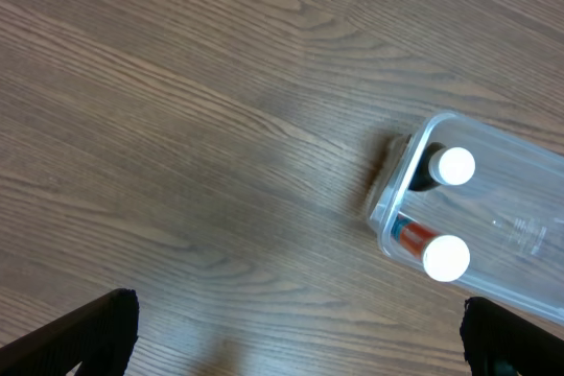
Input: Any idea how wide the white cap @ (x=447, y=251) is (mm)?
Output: 33 millimetres
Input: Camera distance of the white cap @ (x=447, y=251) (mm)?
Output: 241 millimetres
